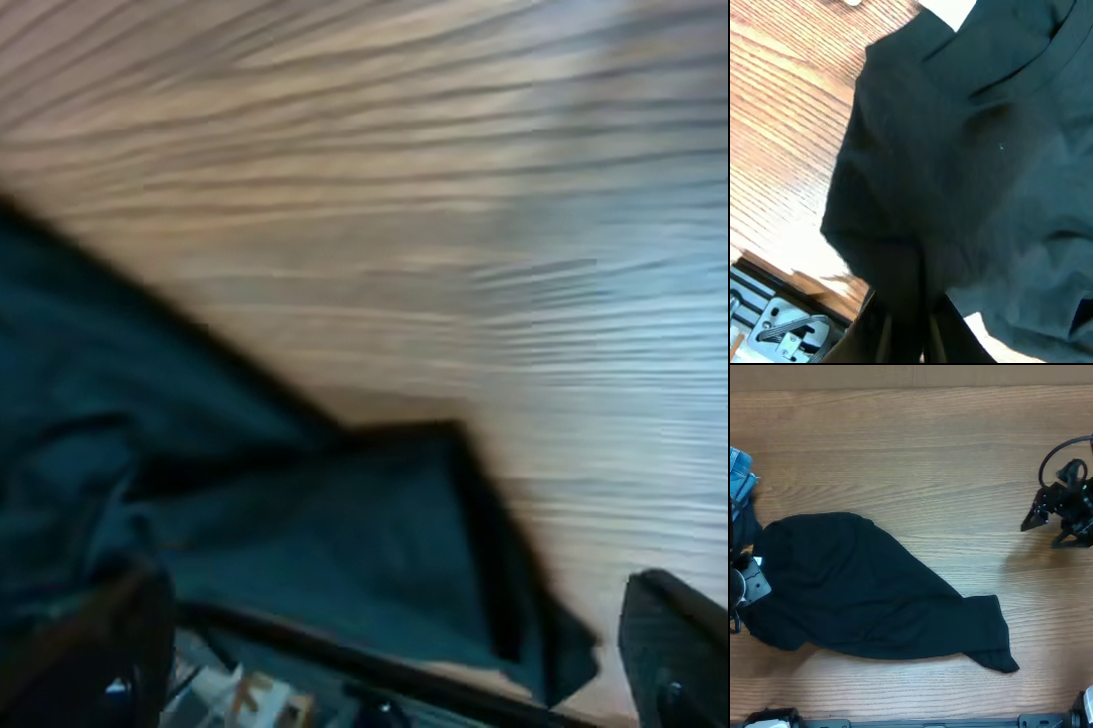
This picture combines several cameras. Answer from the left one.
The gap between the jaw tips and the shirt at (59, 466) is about 33.2cm.
